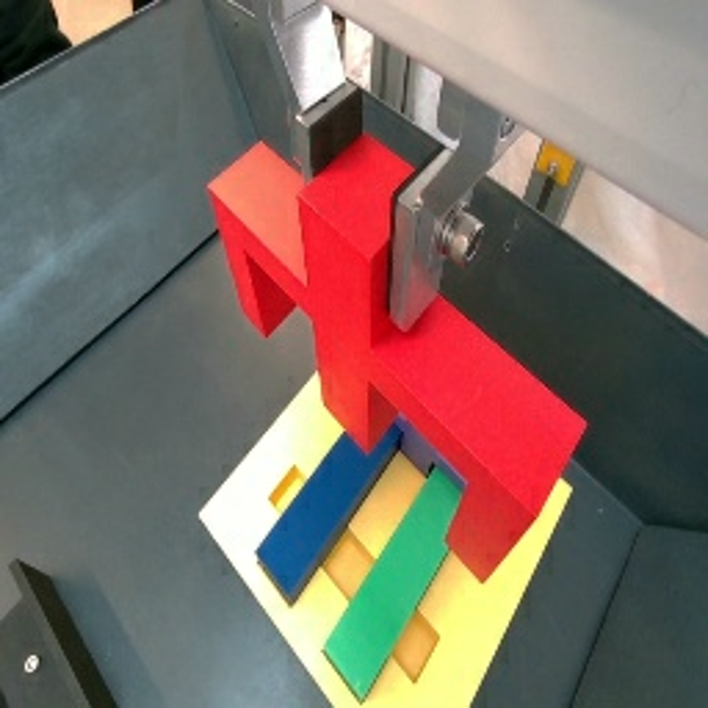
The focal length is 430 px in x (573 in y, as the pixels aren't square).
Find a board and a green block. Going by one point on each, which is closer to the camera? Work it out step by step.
Board: pixel (255, 493), depth ≈ 37.3 cm
Green block: pixel (402, 568), depth ≈ 32.1 cm
Compare the depths: 32.1 < 37.3
Answer: green block
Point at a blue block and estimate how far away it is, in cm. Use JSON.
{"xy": [330, 499], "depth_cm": 34.3}
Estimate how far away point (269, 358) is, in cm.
49.3
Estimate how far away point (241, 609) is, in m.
0.384
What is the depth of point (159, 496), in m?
0.426
